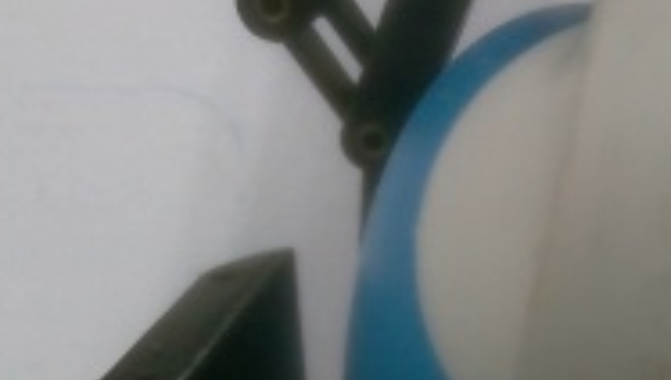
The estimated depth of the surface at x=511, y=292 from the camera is 2 inches.
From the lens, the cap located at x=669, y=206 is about 2 inches away.
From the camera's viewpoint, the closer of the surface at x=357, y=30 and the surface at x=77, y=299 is the surface at x=357, y=30.
